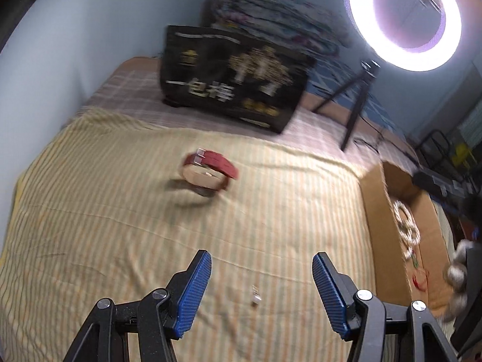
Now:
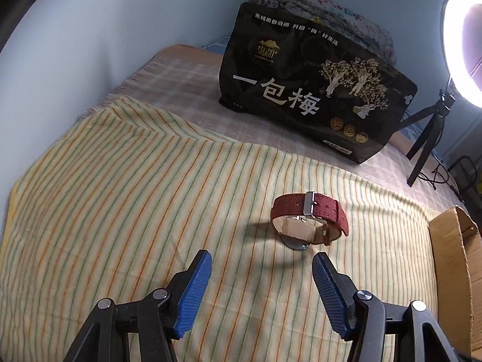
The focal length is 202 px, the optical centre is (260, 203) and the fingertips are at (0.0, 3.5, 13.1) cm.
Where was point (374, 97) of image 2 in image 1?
[278, 76]
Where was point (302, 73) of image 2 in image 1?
[216, 69]
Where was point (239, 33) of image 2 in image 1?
[168, 48]
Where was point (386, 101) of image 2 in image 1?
[290, 78]
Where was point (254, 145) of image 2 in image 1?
[180, 128]
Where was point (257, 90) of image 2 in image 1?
[186, 88]
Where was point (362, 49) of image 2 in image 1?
[263, 42]
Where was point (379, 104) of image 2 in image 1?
[284, 81]
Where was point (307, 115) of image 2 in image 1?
[226, 101]
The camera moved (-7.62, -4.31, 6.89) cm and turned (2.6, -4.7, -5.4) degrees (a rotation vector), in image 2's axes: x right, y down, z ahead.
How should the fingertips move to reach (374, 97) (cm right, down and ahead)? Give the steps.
Match in image 1: (278, 76)
Lens distortion: too large to triangulate
Depth by eye ≈ 19.3 cm
Right of the camera ≈ 14.1 cm
Down from the camera ≈ -13.0 cm
Offset = (right, down, depth) - fingertips = (14.1, -13.0, 19.3) - (0.0, 3.5, 13.1) = (14.1, -16.5, 6.2) cm
If I closed now, would that point be between the fingertips? no
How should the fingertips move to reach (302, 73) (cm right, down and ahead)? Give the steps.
Match in image 1: (216, 69)
Lens distortion: too large to triangulate
Depth by eye ≈ 19.5 cm
Right of the camera ≈ 4.9 cm
Down from the camera ≈ -15.0 cm
Offset = (right, down, depth) - fingertips = (4.9, -15.0, 19.5) - (0.0, 3.5, 13.1) = (4.9, -18.5, 6.4) cm
If I closed now, would that point be between the fingertips? no
